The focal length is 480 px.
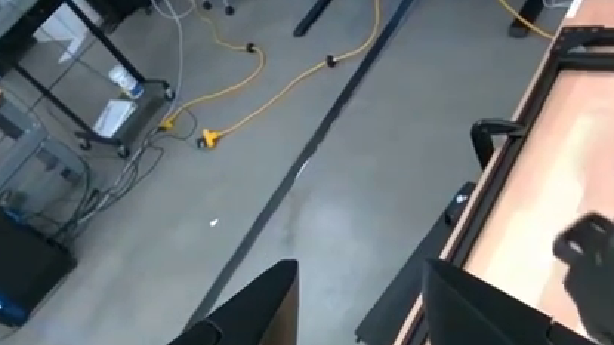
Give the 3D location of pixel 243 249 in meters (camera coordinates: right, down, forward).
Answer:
(-0.294, 0.358, 2.200)

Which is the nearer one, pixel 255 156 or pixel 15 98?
pixel 255 156

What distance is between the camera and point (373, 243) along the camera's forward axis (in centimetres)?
188.2

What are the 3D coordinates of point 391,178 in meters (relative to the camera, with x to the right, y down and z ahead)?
(0.362, 0.028, 2.063)

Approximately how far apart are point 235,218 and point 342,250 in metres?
0.665

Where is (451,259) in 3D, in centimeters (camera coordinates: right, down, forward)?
(19.3, 11.7, 63.2)

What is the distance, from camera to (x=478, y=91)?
85.02 inches

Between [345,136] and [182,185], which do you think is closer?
[345,136]

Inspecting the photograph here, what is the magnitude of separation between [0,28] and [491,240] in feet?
10.188

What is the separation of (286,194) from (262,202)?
0.130m

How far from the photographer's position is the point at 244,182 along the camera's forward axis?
2518 millimetres

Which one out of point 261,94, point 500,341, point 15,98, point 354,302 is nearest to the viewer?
point 500,341

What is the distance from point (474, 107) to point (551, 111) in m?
1.437

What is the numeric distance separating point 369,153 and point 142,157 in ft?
5.561

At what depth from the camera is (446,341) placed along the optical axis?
8.8 centimetres

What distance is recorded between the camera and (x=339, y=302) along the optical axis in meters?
1.781

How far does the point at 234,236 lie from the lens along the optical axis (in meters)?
2.289

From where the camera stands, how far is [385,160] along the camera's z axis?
2149 millimetres

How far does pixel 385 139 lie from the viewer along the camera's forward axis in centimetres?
223.5

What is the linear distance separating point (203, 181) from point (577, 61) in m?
2.208

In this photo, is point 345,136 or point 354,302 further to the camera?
point 345,136

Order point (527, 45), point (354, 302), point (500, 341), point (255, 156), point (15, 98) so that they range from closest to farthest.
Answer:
point (500, 341)
point (354, 302)
point (527, 45)
point (255, 156)
point (15, 98)

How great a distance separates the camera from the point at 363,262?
6.059ft
